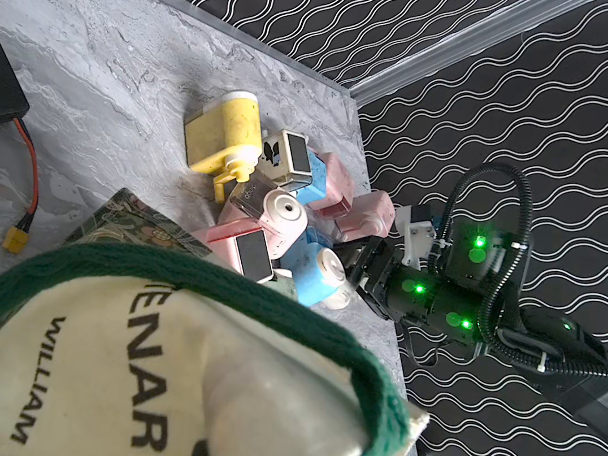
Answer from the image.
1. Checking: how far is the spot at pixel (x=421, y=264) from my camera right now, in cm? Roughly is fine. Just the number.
54
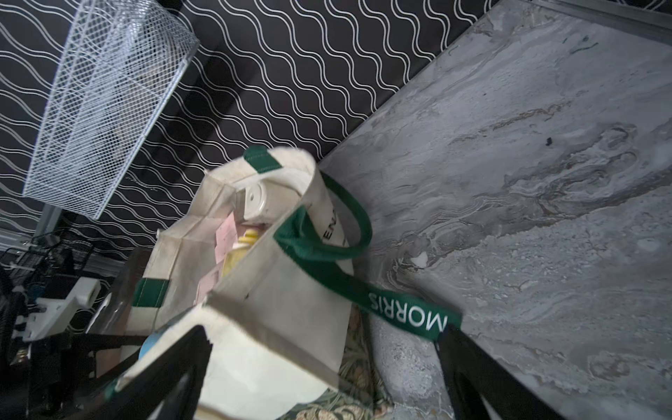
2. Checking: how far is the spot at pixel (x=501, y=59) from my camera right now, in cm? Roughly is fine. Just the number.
34
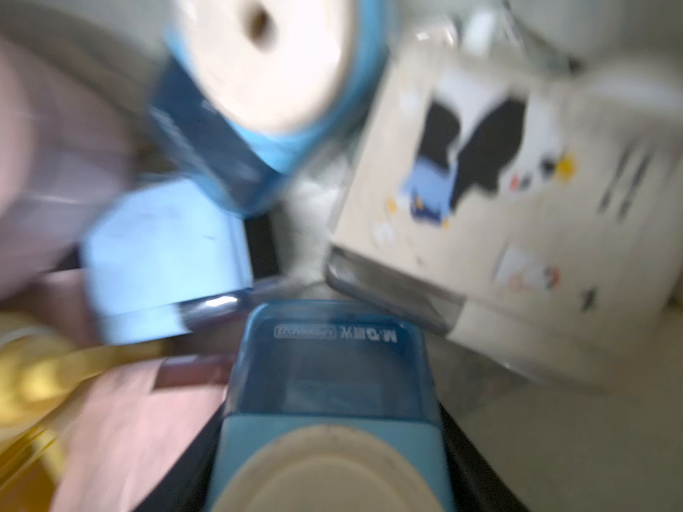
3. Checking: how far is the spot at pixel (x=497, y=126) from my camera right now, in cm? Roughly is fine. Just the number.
7
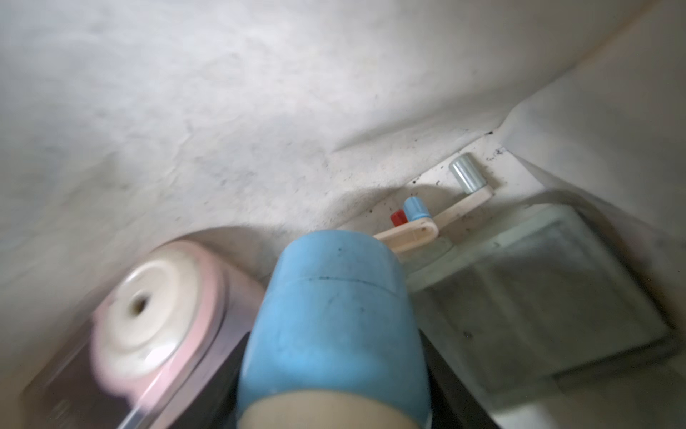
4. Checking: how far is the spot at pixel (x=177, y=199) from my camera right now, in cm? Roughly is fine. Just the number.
10
